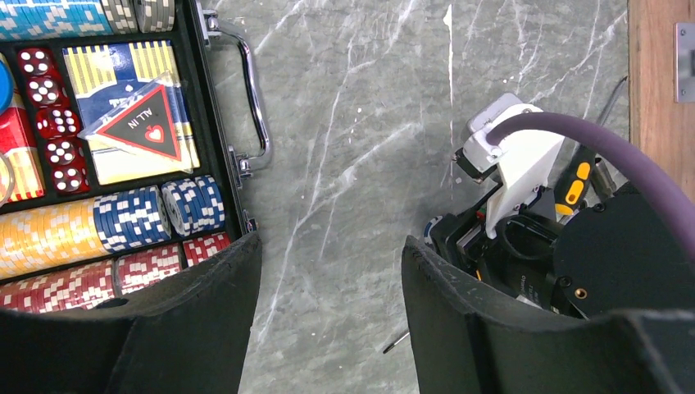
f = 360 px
Q1. After going 37 cm forward, am I still short of the yellow-and-black screwdriver?
A1. No

Q2. How far left or right of the fingertips is the yellow-and-black screwdriver, in centimetres?
A2. Should be 26 cm right.

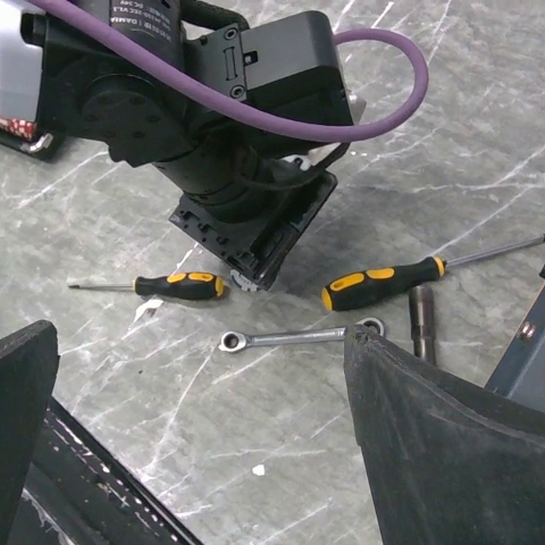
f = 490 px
Q3. After going 10 cm forward, am I still short of the yellow-handled screwdriver near column 192, row 286?
A3. Yes

Q4. How far left or right of the fingertips is the wrench, in centimetres?
A4. Should be 2 cm right.

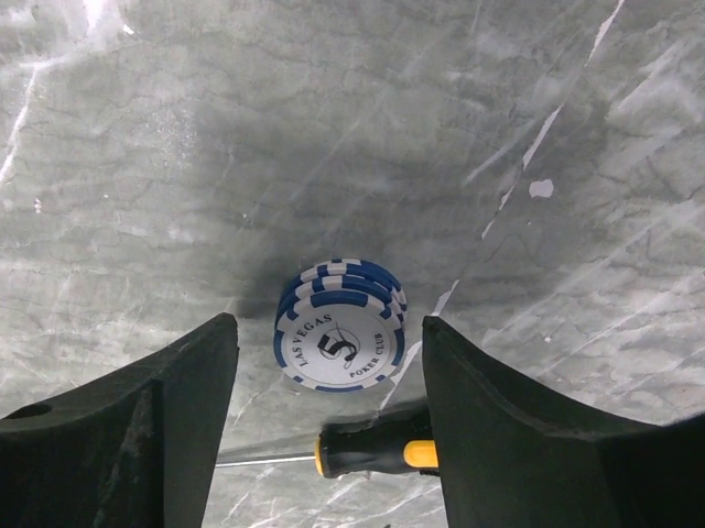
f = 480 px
Q5. How far left or right of the fingertips is the yellow-handled screwdriver near column 383, row 446, in centimetres?
A5. Should be 2 cm right.

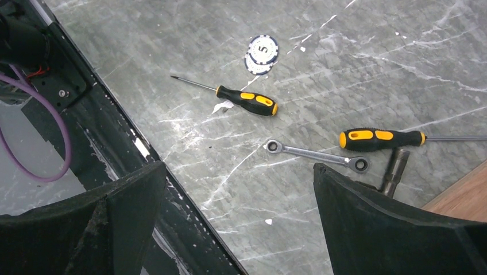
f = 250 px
Q6. How far left or right of the fingertips is the wrench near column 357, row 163, in centimetres?
A6. Should be 15 cm right.

